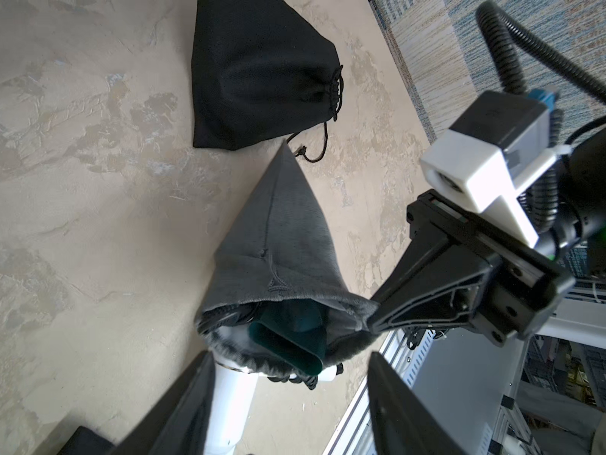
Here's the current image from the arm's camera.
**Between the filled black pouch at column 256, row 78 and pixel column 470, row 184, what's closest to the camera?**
Pixel column 470, row 184.

